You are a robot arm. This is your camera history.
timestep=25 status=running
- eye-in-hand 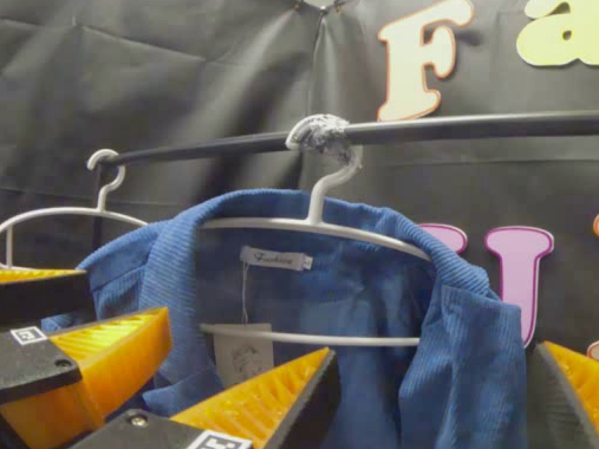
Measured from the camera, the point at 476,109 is 63.7 cm away.
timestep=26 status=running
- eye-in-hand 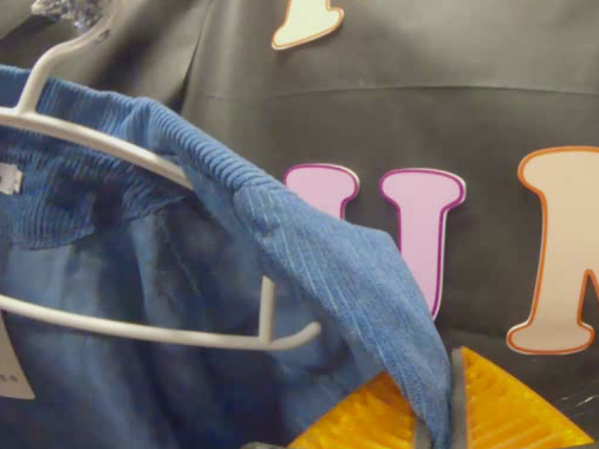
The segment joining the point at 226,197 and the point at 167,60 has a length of 77.0 cm.
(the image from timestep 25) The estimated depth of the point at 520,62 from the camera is 58.0 cm.
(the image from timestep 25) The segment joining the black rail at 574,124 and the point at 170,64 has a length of 84.8 cm.
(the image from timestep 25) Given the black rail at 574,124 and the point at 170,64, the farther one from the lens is the point at 170,64.
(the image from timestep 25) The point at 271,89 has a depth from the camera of 92.9 cm.
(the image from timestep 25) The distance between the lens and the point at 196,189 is 78.0 cm.
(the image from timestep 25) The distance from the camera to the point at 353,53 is 93.0 cm.
